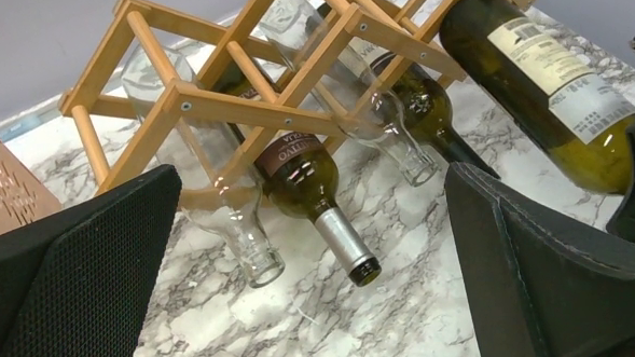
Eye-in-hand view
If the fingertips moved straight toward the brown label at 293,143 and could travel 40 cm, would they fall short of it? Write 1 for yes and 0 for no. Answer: 0
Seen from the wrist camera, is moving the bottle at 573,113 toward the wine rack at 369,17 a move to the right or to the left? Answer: left
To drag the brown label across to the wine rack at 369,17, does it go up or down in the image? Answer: up
